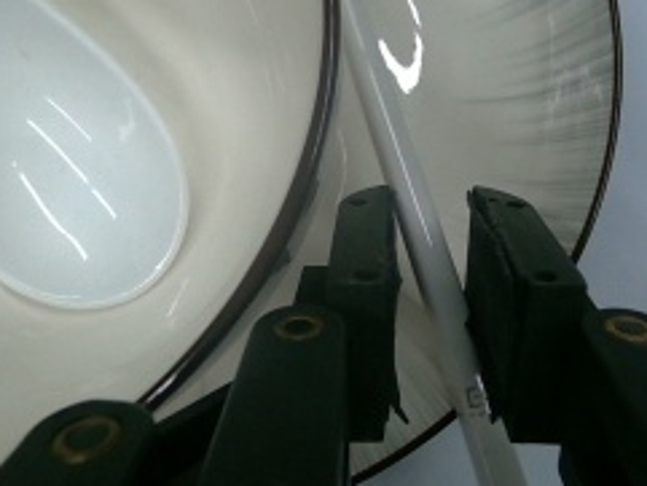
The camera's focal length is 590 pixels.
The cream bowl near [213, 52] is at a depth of 123mm.
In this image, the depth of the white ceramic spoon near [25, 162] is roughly 113mm.
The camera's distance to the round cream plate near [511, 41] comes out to 128mm.
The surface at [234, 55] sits 122mm from the camera.
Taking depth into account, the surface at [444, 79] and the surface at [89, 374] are 99mm apart.
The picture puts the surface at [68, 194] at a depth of 114mm.
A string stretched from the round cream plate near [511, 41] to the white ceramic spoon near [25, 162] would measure 104mm.
